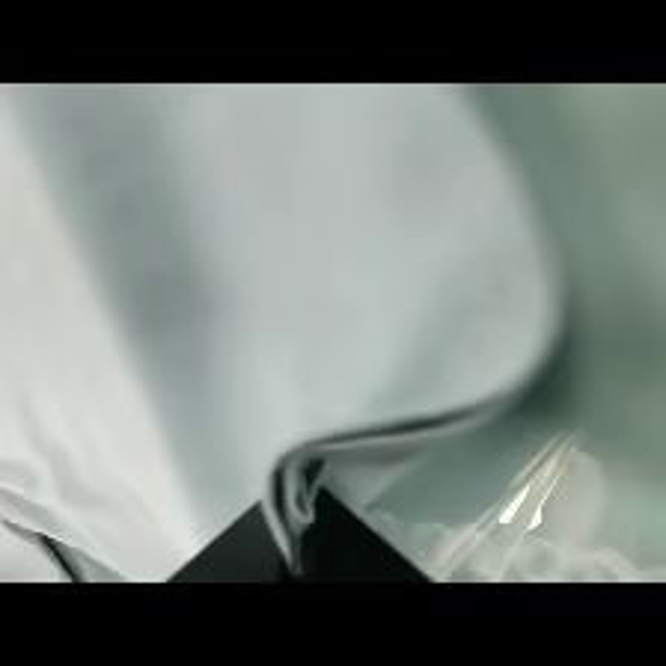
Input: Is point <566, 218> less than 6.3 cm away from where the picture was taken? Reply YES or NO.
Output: NO
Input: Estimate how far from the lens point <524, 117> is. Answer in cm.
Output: ~13 cm
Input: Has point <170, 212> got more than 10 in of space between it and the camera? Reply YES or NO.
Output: NO
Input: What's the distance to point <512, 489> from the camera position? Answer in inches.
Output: ~7 in
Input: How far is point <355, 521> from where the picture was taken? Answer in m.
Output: ~0.16 m
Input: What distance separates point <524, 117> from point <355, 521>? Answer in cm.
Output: ~10 cm
